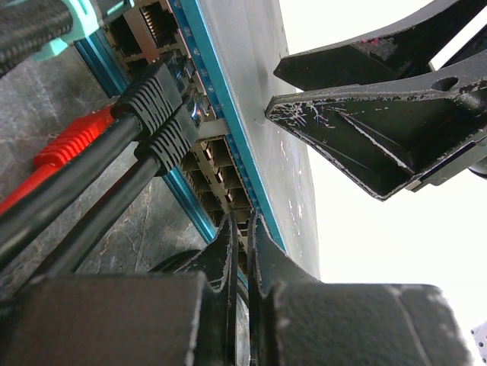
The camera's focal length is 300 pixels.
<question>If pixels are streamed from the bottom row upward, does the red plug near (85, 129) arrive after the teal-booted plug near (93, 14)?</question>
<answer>No.</answer>
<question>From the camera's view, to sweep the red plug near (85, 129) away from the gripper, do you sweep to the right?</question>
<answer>No.</answer>
